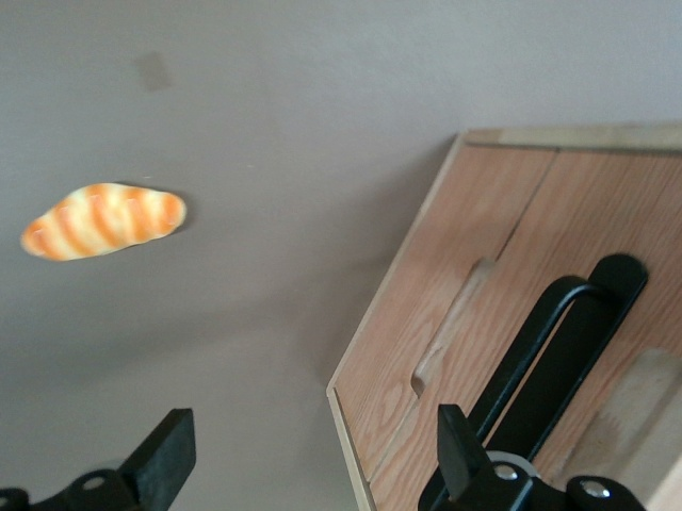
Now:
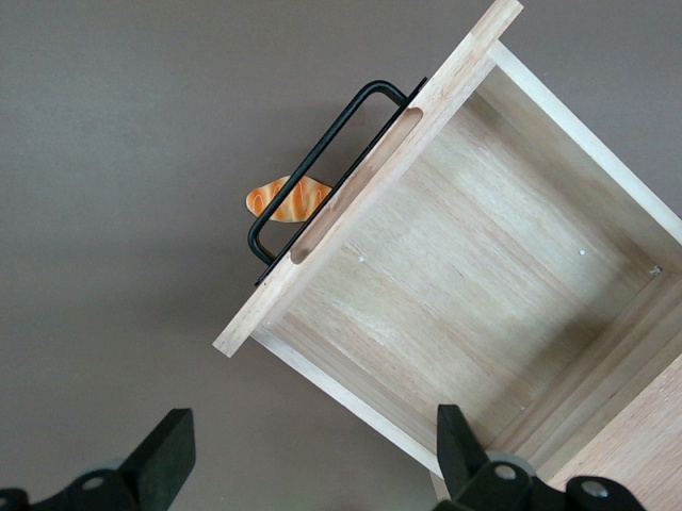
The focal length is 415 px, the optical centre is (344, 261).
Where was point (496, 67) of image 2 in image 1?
out of view
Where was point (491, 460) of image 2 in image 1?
on the gripper
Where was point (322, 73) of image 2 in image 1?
[72, 18]
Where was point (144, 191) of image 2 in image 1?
out of view
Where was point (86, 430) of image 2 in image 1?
out of view
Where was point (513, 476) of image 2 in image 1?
on the gripper
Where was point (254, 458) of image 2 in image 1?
out of view
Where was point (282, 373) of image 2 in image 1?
hidden
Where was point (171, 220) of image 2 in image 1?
out of view
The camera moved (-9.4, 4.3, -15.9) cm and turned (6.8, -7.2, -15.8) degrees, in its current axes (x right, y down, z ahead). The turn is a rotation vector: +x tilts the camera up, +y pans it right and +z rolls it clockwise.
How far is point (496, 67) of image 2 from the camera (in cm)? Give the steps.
Same point in image 1: out of view, so can't triangulate
Estimated depth ~ 29.2 cm
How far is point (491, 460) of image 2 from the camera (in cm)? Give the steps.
Same point in image 1: it moves with the camera, so can't triangulate
Estimated depth ~ 11.3 cm
